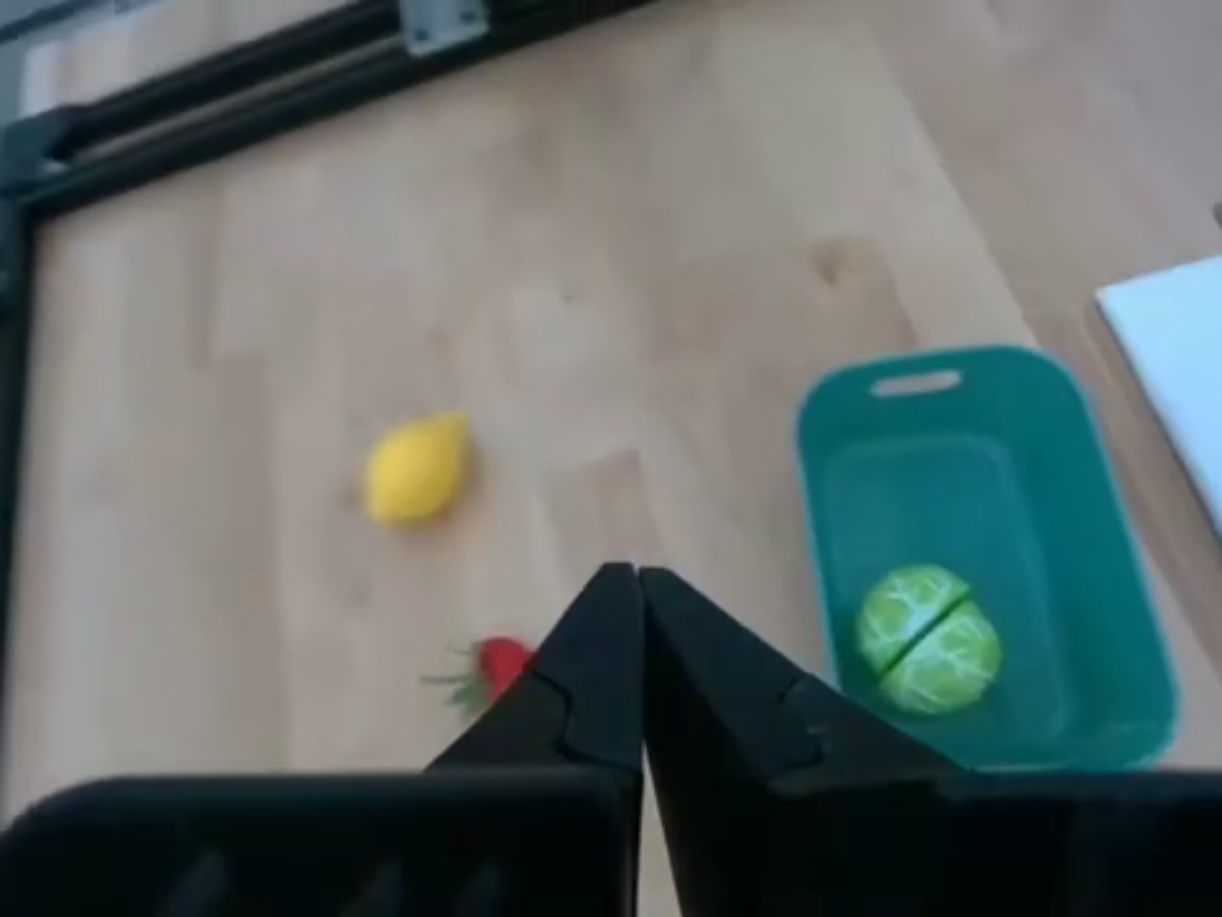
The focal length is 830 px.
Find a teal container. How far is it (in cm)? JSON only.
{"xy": [955, 472], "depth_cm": 35.0}
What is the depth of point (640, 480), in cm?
38.6
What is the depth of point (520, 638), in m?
0.371
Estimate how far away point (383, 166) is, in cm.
49.5
